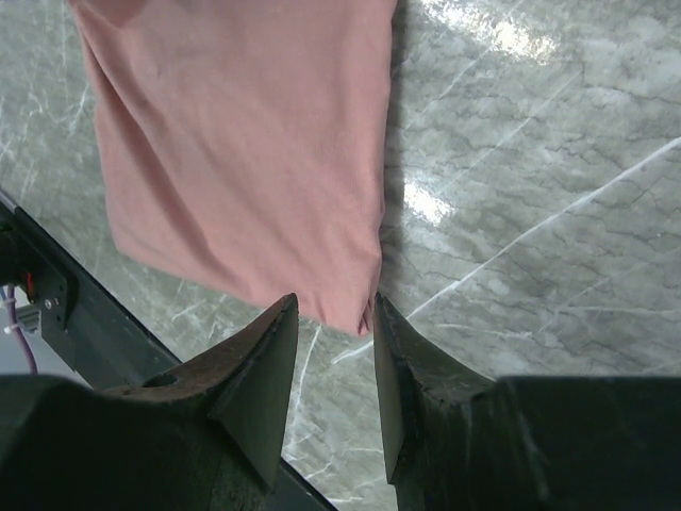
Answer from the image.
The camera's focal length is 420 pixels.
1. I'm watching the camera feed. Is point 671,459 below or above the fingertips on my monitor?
Below.
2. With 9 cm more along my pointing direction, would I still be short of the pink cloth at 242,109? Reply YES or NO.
YES.
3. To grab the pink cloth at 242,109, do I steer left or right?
left
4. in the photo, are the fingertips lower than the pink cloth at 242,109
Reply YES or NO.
YES.
